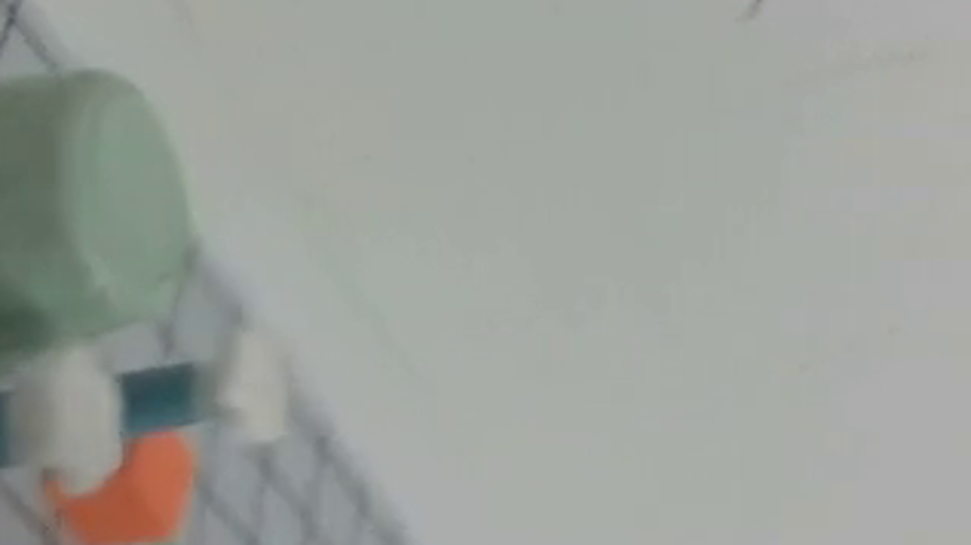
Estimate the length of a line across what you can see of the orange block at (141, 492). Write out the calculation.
Physical span ~ 5.6 cm
Opposite edges: (66, 524), (193, 471)
Apparent span = sqrt((193 - 66)**2 + (524 - 471)**2) = 138 px
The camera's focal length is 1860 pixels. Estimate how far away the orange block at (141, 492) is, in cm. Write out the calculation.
Distance from the camera = focal length * physical span / apparent span = 1860 * 5.6 / 138 = 75.5 cm
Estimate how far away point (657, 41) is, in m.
0.717
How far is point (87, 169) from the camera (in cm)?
44.0
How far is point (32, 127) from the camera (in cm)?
44.0
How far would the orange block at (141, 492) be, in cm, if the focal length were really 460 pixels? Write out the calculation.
Distance from the camera = focal length * physical span / apparent span = 460 * 5.6 / 138 = 18.7 cm
